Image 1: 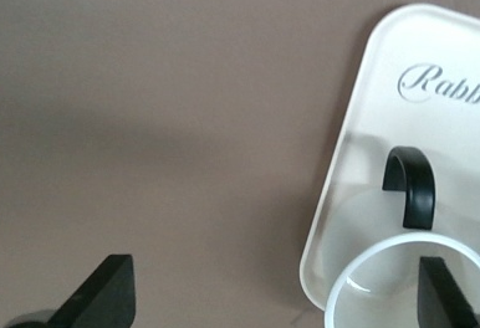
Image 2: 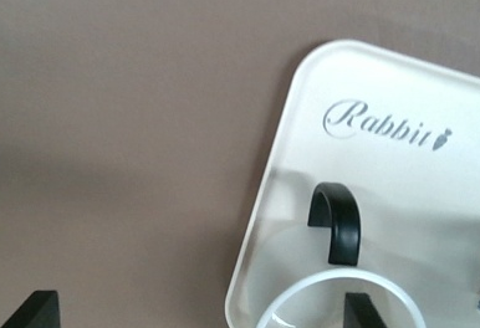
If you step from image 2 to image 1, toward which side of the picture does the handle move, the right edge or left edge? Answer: right edge
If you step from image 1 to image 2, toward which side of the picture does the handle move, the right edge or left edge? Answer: left edge
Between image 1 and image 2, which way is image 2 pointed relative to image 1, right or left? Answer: right
